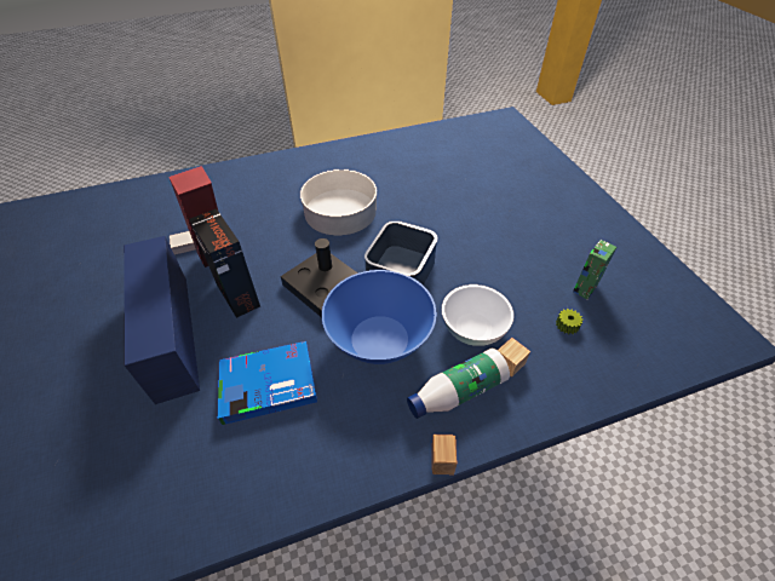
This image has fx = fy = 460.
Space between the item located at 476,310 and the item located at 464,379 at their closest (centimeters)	1.1
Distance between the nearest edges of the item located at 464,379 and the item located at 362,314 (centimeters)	4.3
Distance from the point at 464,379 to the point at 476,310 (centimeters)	15.9
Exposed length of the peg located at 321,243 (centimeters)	5.4
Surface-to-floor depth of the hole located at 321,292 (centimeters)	0.4
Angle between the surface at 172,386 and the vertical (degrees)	0
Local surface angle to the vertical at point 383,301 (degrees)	31
